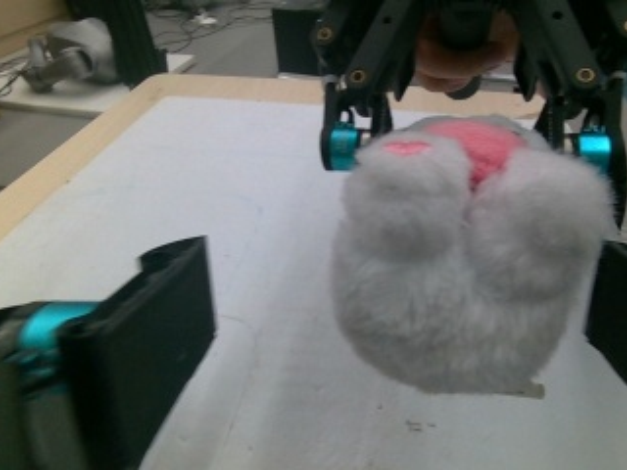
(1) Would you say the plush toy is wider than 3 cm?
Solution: Yes
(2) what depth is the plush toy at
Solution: It's 7 cm away.
